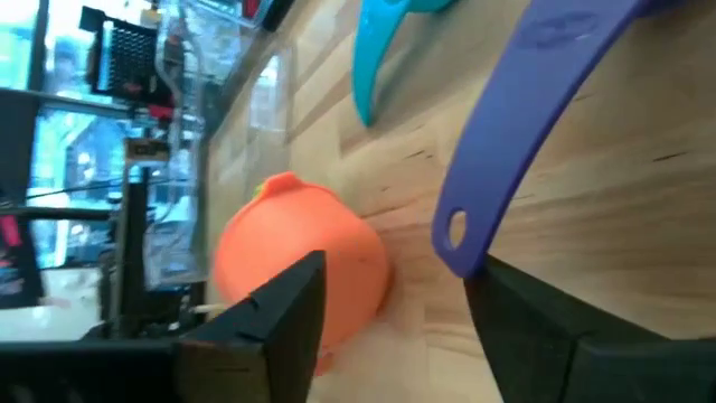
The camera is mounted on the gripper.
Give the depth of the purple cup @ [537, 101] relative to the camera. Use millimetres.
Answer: around 76 millimetres
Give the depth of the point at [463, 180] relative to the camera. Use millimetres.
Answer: around 95 millimetres
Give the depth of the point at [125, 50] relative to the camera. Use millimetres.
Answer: around 2035 millimetres
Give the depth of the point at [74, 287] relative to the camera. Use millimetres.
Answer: around 2599 millimetres
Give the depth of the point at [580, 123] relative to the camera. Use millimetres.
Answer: around 122 millimetres
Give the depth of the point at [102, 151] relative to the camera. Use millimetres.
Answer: around 3046 millimetres
